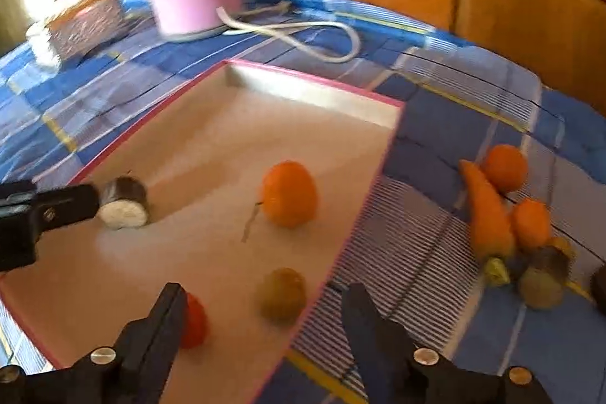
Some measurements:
Query: Is the claim 'the carrot seen at column 490, row 214 is not on the left side of the photo' correct?
(A) yes (B) no
Result: A
Query: An arrow in the image starts at the carrot seen at column 490, row 214 and ends at the red tomato seen at column 196, row 319. Ignoring vertical movement, which way does it point, right or left?
(A) right (B) left
Result: B
